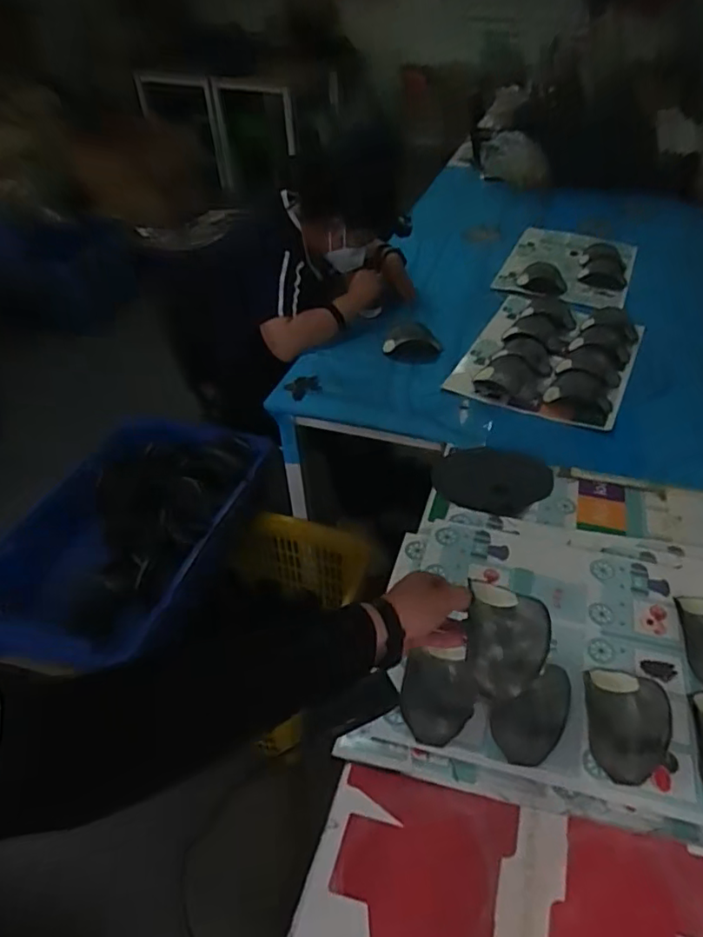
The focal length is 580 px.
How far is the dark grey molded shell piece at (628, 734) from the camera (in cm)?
76.0
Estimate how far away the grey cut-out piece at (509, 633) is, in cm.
69.1
